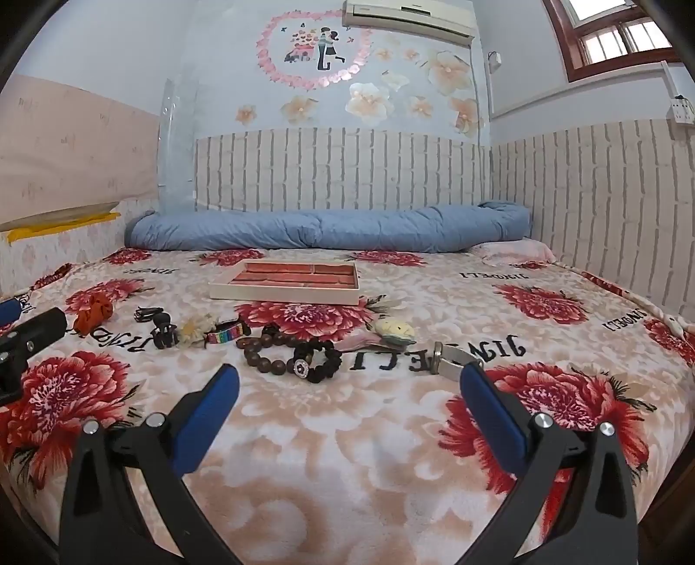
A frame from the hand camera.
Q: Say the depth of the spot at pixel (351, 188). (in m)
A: about 1.429 metres
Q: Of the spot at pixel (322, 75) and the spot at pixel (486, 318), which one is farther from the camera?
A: the spot at pixel (322, 75)
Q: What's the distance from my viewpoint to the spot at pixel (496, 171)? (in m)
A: about 1.358 metres
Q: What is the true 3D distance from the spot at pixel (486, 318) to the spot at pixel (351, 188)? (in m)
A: about 1.158 metres
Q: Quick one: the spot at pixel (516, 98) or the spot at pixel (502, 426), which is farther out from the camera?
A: the spot at pixel (516, 98)
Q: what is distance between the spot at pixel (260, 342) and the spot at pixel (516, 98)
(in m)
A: about 1.673 metres
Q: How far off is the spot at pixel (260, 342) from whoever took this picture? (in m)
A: about 0.365 metres
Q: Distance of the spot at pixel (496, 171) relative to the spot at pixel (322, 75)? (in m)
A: about 1.192 metres
